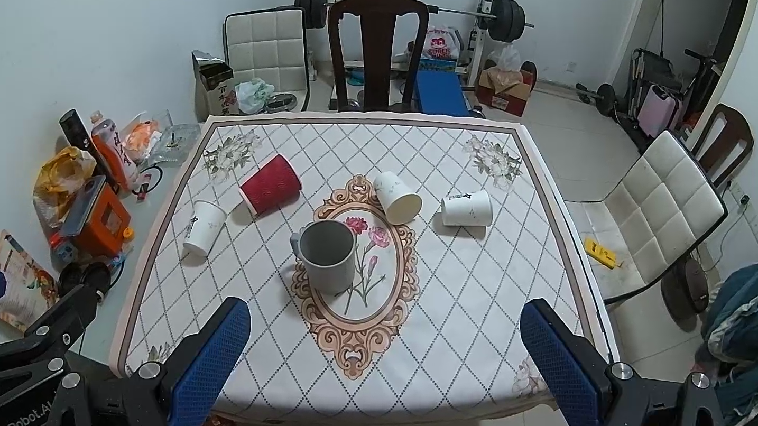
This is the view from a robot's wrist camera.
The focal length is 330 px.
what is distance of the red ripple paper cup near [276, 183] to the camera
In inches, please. 23.4 in.
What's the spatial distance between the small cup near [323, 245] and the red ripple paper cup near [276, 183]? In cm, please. 17.7 cm.
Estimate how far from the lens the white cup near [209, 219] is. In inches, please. 21.2 in.
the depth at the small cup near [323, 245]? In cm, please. 50.2 cm.
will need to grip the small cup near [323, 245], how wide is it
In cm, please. 8.5 cm.
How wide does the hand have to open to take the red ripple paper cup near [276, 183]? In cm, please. 11.1 cm.
